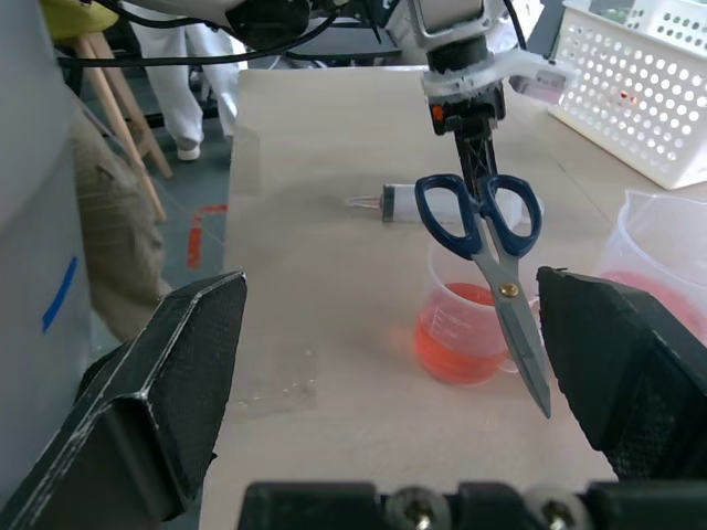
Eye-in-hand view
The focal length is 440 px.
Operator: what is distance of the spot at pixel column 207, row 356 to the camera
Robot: Approx. 3.0 inches
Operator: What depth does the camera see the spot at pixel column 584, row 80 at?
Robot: Approx. 22.4 inches
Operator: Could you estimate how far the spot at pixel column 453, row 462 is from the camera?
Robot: Approx. 10.8 inches
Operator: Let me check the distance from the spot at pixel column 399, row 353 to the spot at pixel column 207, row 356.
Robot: Approx. 10.5 inches
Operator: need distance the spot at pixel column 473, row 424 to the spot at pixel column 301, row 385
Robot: Approx. 4.8 inches
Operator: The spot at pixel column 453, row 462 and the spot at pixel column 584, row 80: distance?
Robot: Approx. 21.1 inches
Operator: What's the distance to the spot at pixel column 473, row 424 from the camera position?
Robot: Approx. 11.5 inches
